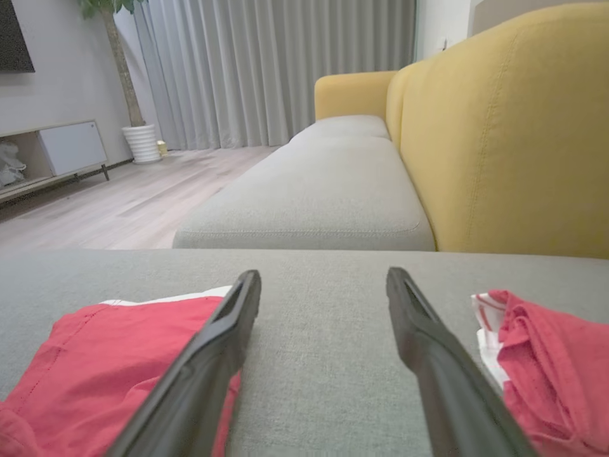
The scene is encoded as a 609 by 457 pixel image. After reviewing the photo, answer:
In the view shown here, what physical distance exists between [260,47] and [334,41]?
796 mm

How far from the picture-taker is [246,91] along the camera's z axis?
370.8 centimetres

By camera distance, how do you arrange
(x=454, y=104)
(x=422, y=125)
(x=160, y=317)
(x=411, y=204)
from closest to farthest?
(x=160, y=317)
(x=454, y=104)
(x=411, y=204)
(x=422, y=125)

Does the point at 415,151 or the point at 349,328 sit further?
the point at 415,151

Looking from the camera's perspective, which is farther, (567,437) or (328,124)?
(328,124)

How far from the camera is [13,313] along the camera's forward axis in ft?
1.16

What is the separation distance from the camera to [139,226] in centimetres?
167.1

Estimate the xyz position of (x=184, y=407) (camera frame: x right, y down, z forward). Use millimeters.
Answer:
(-24, 35, 59)

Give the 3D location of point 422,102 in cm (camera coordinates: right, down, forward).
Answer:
(34.4, -36.5, 91.8)

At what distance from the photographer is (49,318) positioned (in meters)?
0.34

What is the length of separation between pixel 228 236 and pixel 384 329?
443 mm

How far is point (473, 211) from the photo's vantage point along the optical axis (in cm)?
50.4

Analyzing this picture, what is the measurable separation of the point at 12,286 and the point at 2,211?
2.45 metres

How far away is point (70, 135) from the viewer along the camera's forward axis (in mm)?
2404

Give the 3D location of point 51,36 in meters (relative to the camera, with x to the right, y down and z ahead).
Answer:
(-2.008, -1.526, 2.593)

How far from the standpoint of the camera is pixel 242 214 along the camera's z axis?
678mm

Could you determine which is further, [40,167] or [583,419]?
[40,167]

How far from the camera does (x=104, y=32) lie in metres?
3.11

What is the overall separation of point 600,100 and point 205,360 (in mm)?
562

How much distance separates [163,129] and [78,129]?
5.383ft

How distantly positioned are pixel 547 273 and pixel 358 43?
11.794 feet

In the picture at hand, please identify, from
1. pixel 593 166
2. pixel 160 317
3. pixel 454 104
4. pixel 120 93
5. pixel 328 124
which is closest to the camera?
pixel 160 317

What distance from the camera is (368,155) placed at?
1.07 m
